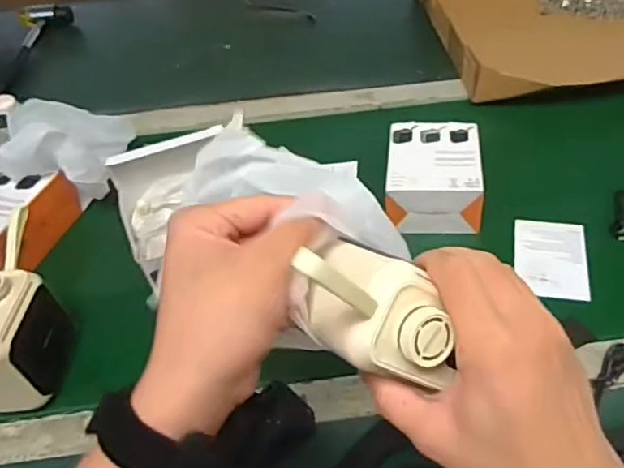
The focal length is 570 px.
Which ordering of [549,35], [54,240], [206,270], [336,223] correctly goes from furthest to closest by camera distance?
1. [549,35]
2. [54,240]
3. [336,223]
4. [206,270]

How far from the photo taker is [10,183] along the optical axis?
0.647 metres

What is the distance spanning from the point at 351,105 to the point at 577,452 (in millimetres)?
619

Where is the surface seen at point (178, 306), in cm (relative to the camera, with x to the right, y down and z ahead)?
(-5.6, 3.1, 26.0)

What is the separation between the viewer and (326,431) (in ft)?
1.417

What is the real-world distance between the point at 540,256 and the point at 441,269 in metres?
0.332

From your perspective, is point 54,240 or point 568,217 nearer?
point 568,217

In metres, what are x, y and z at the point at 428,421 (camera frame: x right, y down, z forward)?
(0.055, 0.086, 0.258)

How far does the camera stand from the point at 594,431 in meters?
0.250

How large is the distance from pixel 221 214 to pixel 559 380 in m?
0.177

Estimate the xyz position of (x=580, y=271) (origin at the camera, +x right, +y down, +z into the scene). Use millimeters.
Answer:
(267, 37, 529)

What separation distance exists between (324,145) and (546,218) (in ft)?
0.949

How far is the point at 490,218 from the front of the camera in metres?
0.603

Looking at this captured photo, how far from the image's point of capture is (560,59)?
0.732 metres

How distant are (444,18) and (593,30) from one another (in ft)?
0.781

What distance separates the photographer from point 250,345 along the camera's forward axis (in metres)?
0.265

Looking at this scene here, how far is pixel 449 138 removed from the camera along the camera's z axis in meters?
0.604

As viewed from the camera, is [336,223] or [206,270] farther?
[336,223]

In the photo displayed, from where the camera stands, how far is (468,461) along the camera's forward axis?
244mm

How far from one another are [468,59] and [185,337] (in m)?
0.616

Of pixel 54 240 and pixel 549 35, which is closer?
pixel 54 240

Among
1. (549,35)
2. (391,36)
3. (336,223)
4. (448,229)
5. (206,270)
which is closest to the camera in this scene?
(206,270)

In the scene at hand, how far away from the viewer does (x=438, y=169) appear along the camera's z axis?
574 mm
